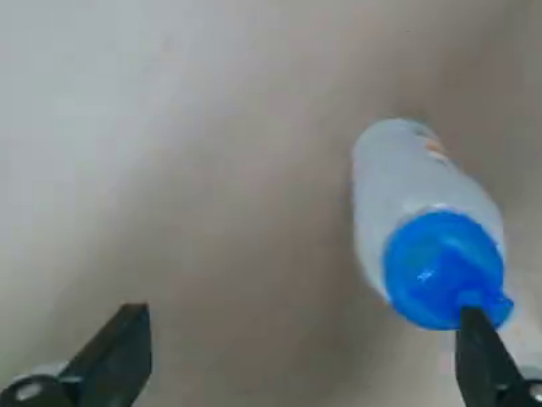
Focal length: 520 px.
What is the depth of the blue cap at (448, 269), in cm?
24.9
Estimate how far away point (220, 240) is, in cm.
53.0
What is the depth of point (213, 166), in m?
0.514
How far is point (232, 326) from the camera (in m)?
0.549
